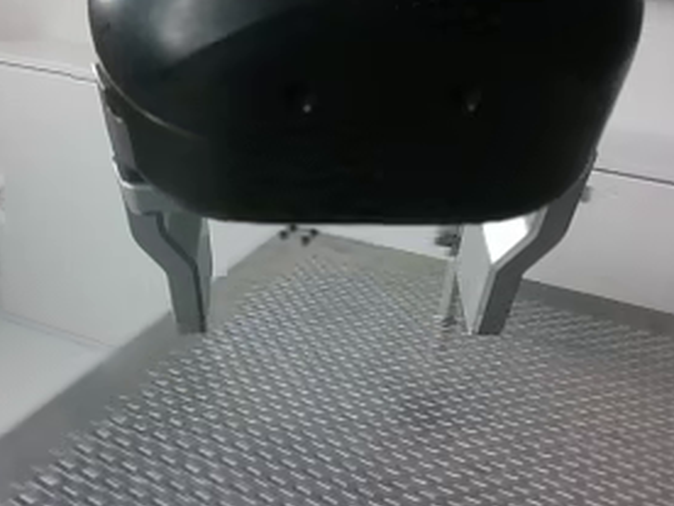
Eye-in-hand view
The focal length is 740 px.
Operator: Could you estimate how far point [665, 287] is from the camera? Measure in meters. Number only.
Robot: 1.30
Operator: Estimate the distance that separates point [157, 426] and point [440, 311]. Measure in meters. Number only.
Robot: 0.34
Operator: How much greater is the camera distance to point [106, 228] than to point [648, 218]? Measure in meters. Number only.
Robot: 0.42
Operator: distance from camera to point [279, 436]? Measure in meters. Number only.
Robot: 0.57
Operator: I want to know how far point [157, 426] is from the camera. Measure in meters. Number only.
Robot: 0.56
